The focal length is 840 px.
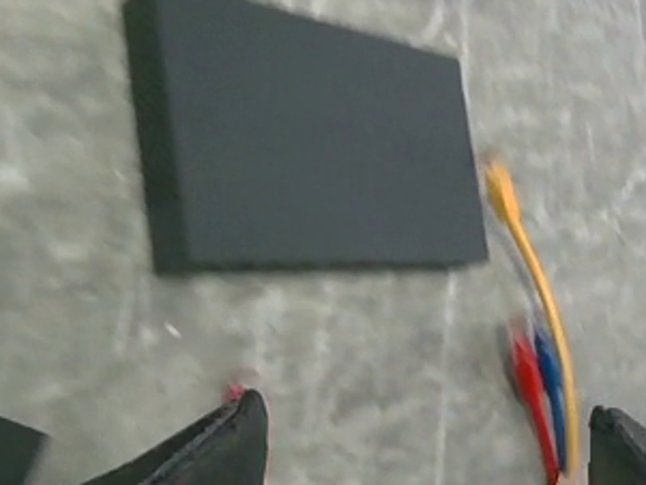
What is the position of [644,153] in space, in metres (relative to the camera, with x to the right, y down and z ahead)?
(0.225, -0.063, 0.570)

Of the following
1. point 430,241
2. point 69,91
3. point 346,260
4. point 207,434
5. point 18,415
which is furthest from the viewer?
point 430,241

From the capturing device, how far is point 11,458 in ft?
0.77

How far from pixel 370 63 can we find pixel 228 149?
88 millimetres

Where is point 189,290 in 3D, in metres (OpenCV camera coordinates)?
(-0.046, 0.018, 0.311)

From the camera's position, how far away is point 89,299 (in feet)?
0.94

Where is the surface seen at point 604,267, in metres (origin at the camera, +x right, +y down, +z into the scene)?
(0.174, 0.015, 0.502)

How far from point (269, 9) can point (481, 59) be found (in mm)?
170

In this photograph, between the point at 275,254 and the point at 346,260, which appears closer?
the point at 275,254

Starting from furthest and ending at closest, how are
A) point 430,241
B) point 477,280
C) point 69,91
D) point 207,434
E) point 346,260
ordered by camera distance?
point 477,280 → point 430,241 → point 346,260 → point 69,91 → point 207,434

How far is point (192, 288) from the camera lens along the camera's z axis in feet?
1.02

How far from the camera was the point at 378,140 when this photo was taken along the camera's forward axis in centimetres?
35.5

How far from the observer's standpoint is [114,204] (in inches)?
11.82

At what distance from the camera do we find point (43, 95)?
0.29 m

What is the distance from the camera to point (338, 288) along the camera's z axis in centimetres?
35.6

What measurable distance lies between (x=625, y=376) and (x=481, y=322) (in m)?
0.14

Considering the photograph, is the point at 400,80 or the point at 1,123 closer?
the point at 1,123

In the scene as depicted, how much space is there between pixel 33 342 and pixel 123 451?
0.146 feet

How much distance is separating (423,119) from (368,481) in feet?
0.52

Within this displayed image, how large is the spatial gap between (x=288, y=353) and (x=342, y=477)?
0.181ft

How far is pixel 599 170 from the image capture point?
0.52 meters

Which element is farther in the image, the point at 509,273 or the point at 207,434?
the point at 509,273

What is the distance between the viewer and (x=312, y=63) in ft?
1.11
